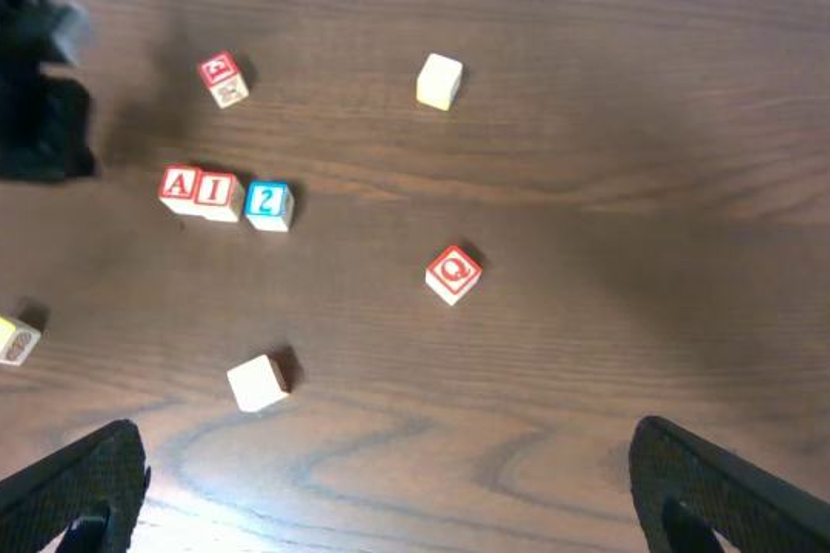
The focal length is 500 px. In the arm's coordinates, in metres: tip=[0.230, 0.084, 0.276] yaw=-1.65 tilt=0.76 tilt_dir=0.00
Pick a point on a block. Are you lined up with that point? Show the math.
Block: at (454, 271)
Going straight down, the gripper lands at: (406, 447)
Gap right in the image ≈ 0.037 m
Gap up in the image ≈ 0.125 m
Image right, in the arm's axes = (cos(yaw), sin(yaw)) = (cos(-1.65), sin(-1.65)) = (-0.079, -0.997)
Image up, in the arm's axes = (-sin(yaw), cos(yaw)) = (0.997, -0.079)
Move = gap right × image right + gap up × image up = 0.037 × (-0.079, -0.997) + 0.125 × (0.997, -0.079) = (0.122, -0.047) m
Target = tip + move = (0.230, 0.084) + (0.122, -0.047) = (0.352, 0.037) m
Distance to move = √(0.122² + (-0.047)²) = 0.131 m
Lined up (within 0.02 m)? 0.131 ≥ 0.02, so no
